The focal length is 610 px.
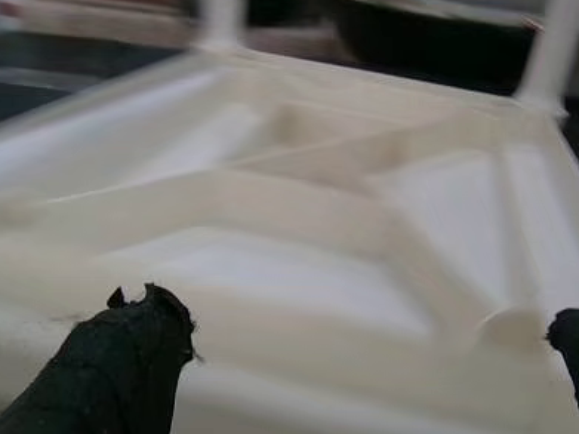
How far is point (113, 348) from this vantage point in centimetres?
7.6

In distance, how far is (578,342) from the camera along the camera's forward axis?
9.4cm

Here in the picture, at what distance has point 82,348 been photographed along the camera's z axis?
76 millimetres

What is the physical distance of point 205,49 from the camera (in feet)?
1.84

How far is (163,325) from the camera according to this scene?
9.3cm

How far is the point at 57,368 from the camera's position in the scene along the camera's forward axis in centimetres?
7.2

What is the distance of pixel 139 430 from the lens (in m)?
0.07
